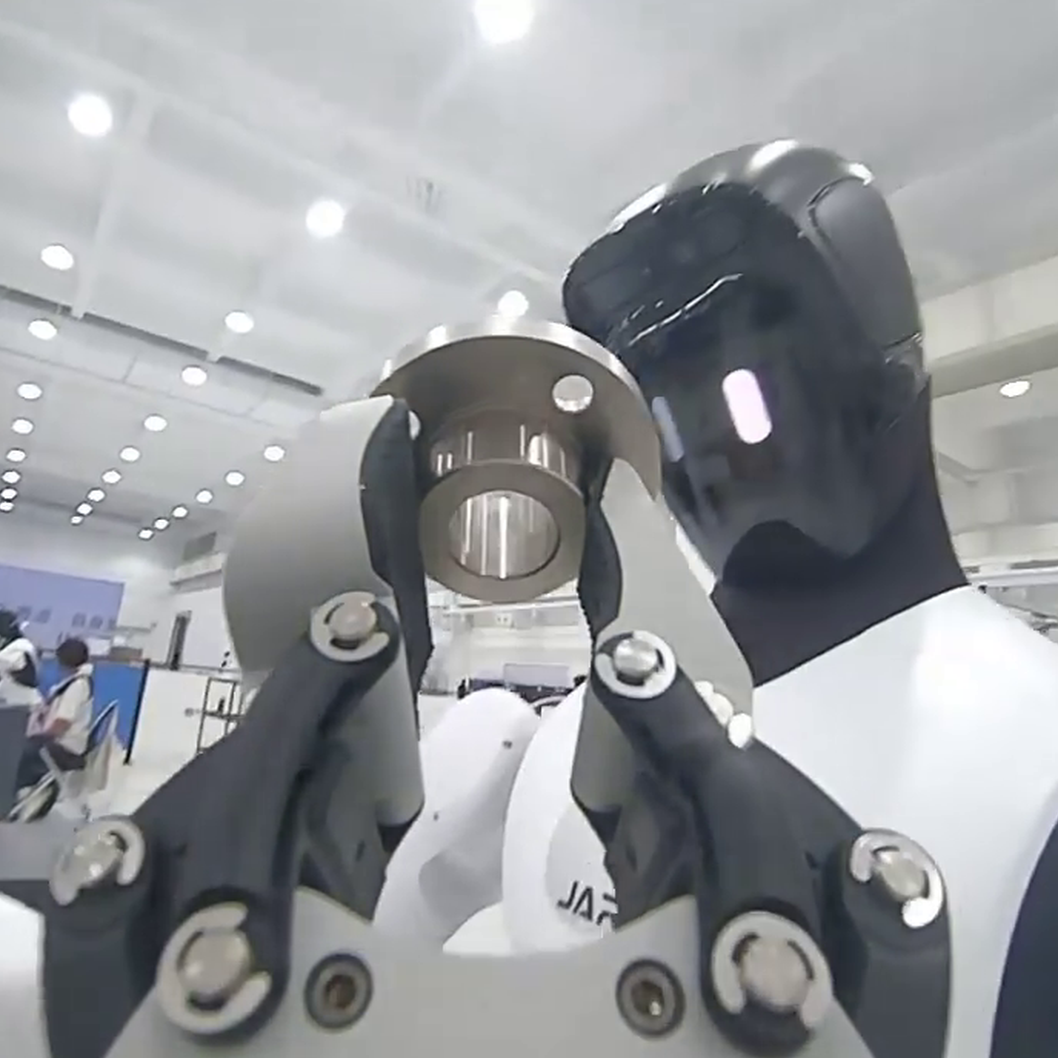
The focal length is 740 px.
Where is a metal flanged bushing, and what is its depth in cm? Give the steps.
Position in the image: (520, 405)
Edges: (489, 320), (565, 583)
Span in pixels = √((565 − 489)² + (583 − 320)²) = 274 px
Actual span ≈ 4.9 cm
Depth = focal length × actual span / span in pixels = 740 × 4.9 / 274 = 13.2 cm
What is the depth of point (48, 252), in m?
5.643
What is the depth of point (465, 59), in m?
3.724
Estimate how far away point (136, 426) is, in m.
7.115
